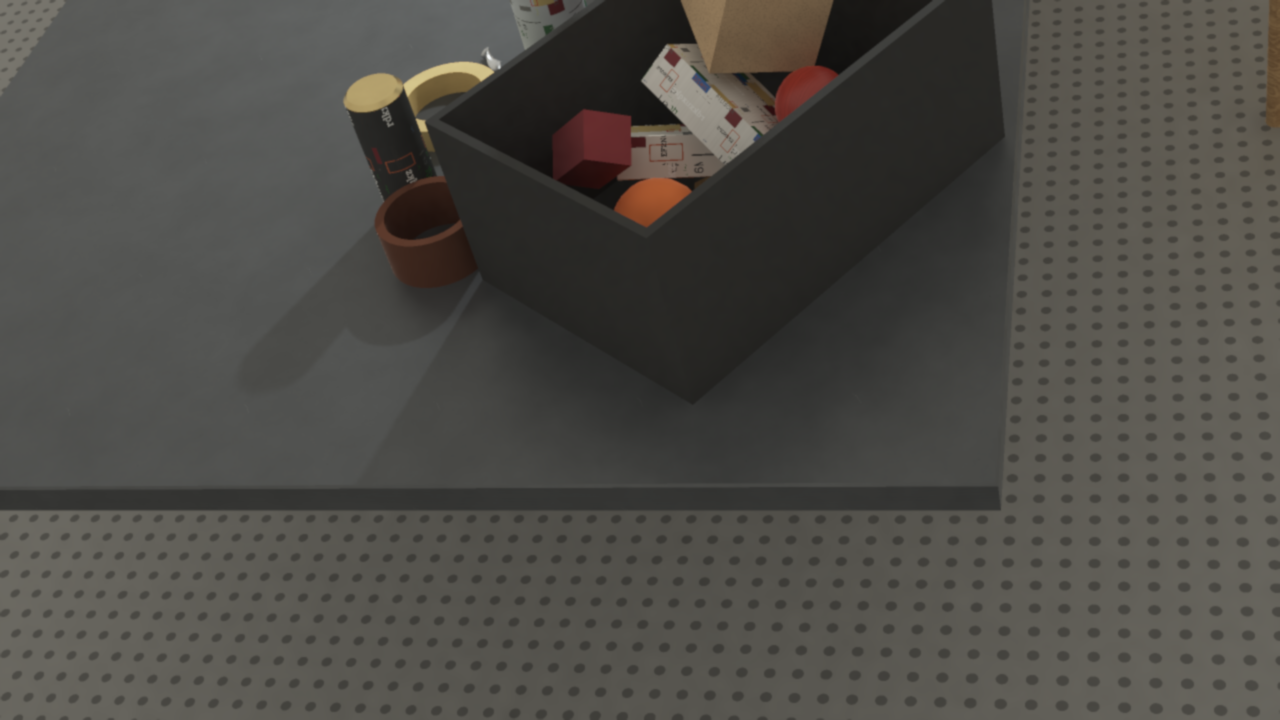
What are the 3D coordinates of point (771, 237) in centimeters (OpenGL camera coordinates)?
(9.9, 9.3, -136.4)

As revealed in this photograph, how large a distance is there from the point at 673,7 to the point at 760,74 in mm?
141

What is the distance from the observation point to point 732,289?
1.357 meters

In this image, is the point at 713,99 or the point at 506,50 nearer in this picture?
the point at 713,99

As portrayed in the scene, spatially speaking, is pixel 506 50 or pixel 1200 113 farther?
pixel 1200 113

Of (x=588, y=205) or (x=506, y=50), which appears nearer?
(x=588, y=205)

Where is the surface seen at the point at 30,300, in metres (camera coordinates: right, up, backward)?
(-0.562, 0.055, -1.662)

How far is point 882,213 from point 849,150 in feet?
0.277

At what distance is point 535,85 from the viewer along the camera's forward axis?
1.483 meters

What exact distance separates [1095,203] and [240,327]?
51.90 inches

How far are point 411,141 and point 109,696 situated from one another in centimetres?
97.9

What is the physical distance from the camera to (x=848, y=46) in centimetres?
160.0

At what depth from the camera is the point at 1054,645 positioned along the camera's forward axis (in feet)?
6.418

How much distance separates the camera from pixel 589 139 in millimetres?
1440

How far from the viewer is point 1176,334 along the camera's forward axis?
224.3 centimetres

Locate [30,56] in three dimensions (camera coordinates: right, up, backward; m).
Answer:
(-0.672, 0.334, -1.988)

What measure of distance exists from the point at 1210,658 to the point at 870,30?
79.9 centimetres

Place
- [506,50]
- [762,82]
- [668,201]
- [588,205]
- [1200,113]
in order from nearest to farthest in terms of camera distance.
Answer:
[588,205] → [668,201] → [762,82] → [506,50] → [1200,113]

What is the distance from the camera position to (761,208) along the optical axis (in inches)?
52.80

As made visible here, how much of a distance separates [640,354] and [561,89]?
256 millimetres

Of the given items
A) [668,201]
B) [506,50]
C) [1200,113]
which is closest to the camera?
[668,201]

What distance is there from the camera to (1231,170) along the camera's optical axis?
7.990 ft

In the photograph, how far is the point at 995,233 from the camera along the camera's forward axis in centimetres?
144.5
